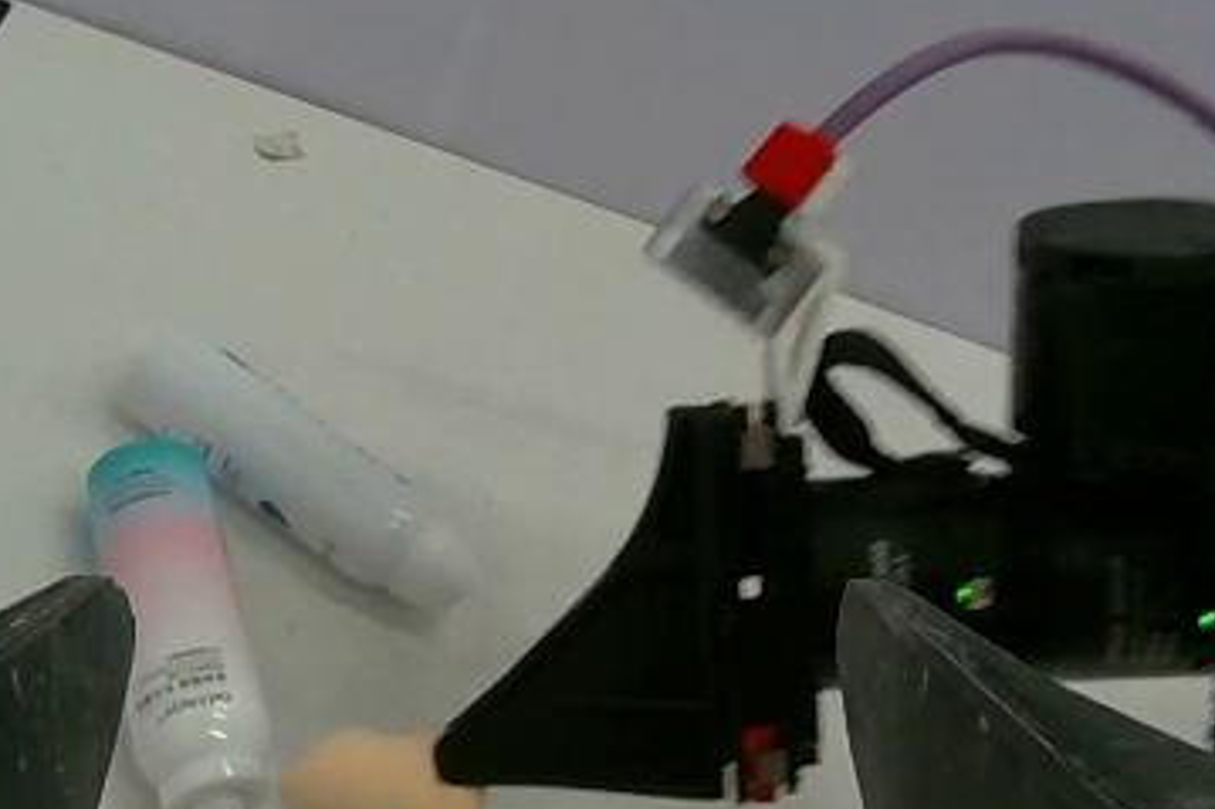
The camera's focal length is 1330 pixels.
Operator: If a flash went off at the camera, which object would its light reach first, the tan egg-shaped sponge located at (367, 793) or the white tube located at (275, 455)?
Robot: the tan egg-shaped sponge
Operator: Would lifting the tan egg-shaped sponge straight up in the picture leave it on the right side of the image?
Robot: no
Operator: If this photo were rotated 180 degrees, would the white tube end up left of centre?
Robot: no
